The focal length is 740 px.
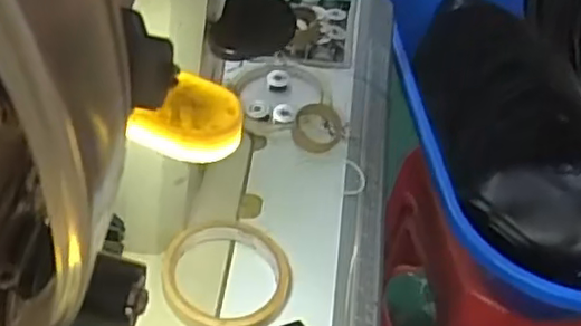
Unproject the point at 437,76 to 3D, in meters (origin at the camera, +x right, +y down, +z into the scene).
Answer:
(0.182, -0.108, 0.942)

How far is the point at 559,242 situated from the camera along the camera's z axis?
2.280ft

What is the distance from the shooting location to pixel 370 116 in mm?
682

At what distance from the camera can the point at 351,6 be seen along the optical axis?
0.78m

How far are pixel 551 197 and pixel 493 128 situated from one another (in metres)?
0.12

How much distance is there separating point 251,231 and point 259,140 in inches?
4.44

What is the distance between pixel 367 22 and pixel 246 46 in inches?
15.27

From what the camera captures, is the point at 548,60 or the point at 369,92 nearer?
the point at 369,92

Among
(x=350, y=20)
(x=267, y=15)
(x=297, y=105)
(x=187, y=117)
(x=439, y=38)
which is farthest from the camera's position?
(x=439, y=38)

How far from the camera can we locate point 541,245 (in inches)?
27.55

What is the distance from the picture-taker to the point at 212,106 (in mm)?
253

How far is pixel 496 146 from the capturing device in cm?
80.0

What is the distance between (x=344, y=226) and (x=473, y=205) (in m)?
0.20

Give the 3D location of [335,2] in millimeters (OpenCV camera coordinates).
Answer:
(46, -166, 778)

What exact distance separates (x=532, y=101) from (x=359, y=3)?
0.710ft

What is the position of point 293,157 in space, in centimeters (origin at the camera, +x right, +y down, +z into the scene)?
(0.2, -0.4, 63.2)

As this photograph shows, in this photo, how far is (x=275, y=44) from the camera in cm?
41.4

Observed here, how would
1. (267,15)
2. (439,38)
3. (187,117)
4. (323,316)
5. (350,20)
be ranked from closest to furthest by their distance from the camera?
(187,117), (267,15), (323,316), (350,20), (439,38)

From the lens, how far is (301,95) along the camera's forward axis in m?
0.67

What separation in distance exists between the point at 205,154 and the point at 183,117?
0.01m

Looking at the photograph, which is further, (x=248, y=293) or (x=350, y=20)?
(x=350, y=20)

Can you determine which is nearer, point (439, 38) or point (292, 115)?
point (292, 115)

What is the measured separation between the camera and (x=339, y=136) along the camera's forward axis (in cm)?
65.0
